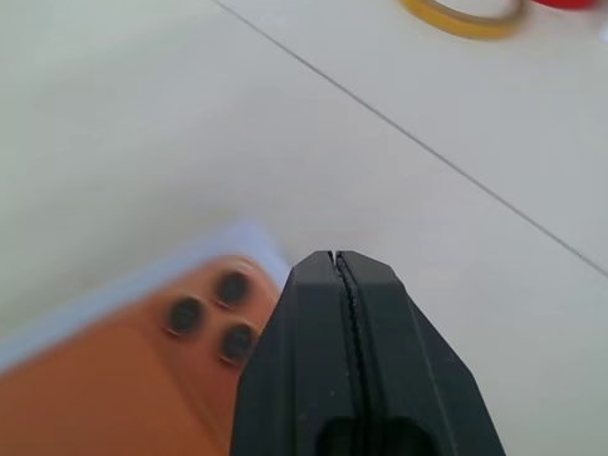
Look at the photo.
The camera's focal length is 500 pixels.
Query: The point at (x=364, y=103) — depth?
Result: It's roughly 27.0 cm from the lens.
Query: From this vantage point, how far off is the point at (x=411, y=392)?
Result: About 6.0 cm.
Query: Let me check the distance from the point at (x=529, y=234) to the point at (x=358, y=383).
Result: roughly 20.9 cm
